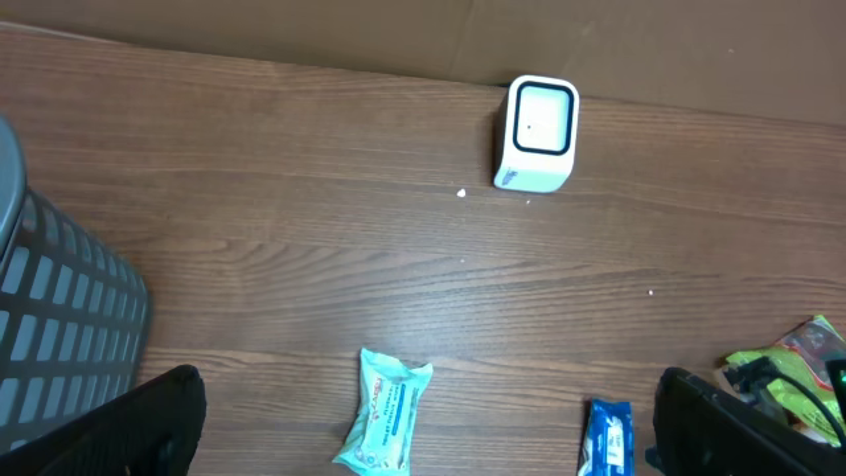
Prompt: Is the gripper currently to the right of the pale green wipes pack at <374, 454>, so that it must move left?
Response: yes

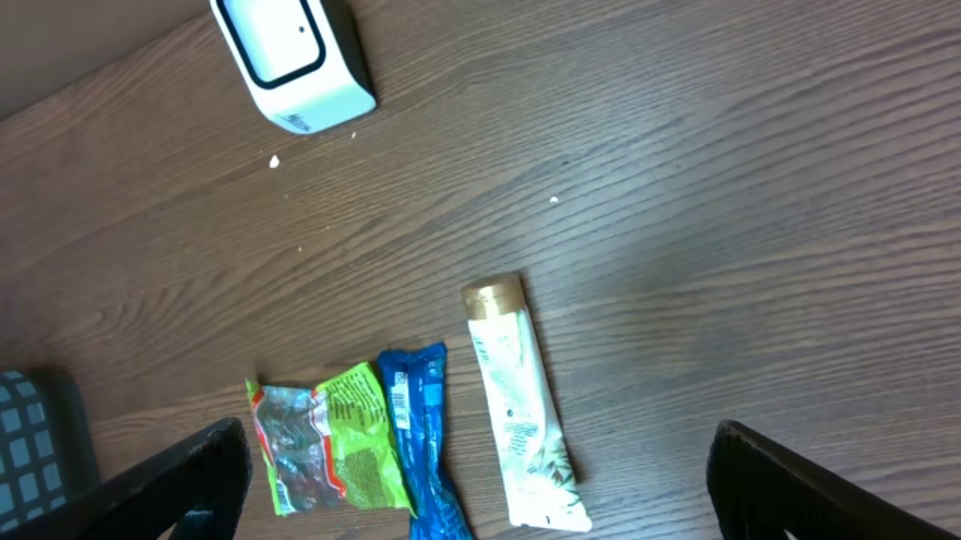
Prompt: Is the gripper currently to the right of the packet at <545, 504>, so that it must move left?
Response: no

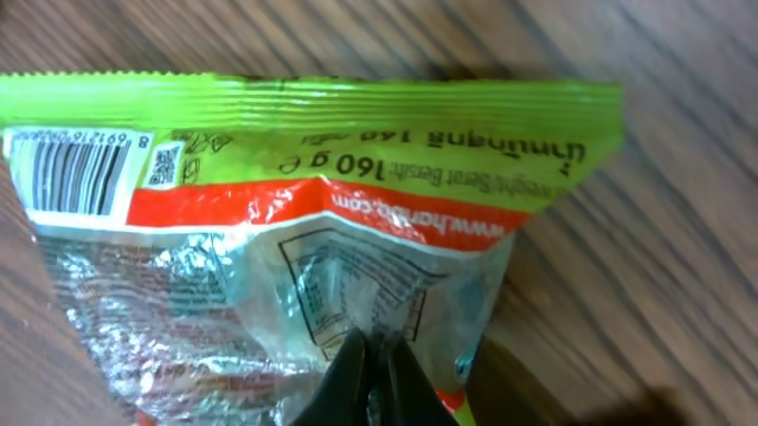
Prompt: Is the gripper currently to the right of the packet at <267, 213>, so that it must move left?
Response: yes

